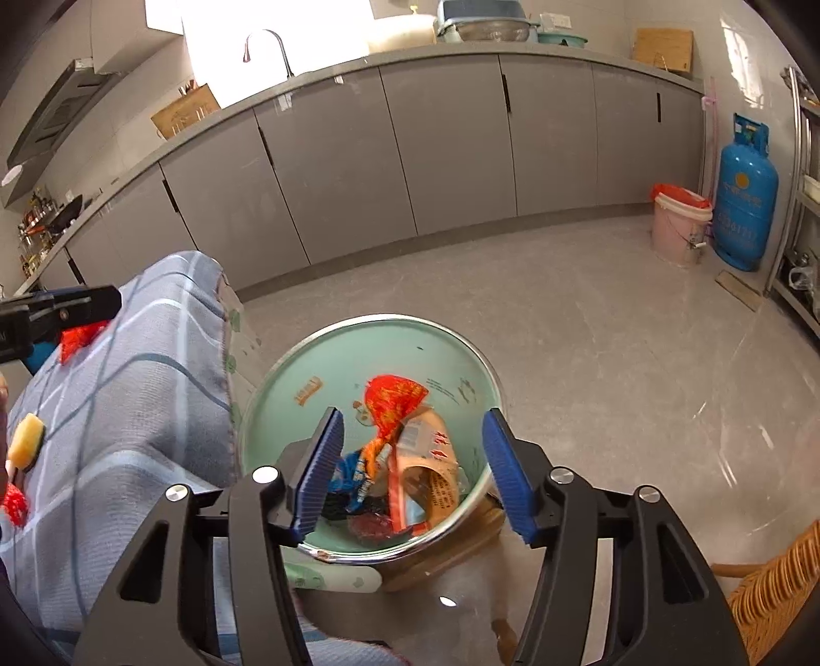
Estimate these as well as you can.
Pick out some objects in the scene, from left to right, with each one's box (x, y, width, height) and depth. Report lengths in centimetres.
- green trash bin: [240, 314, 264, 251]; 32.4 cm
- blue plastic wrapper: [328, 451, 44, 61]; 29.9 cm
- red candy wrapper: [360, 374, 68, 107]; 32.3 cm

